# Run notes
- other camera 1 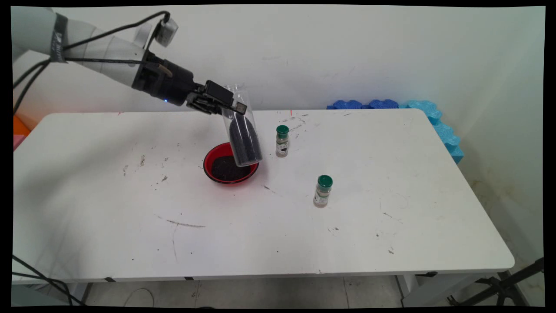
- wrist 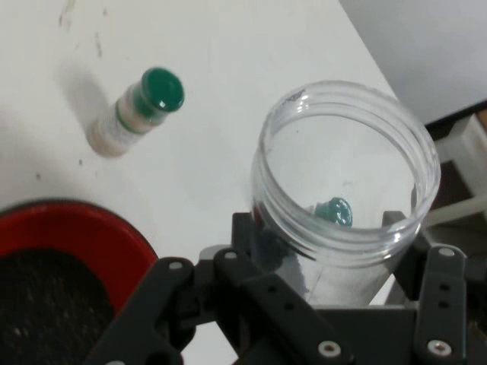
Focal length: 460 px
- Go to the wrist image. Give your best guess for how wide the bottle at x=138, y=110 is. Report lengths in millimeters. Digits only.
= 35
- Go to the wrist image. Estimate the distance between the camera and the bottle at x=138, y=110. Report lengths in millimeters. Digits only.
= 355
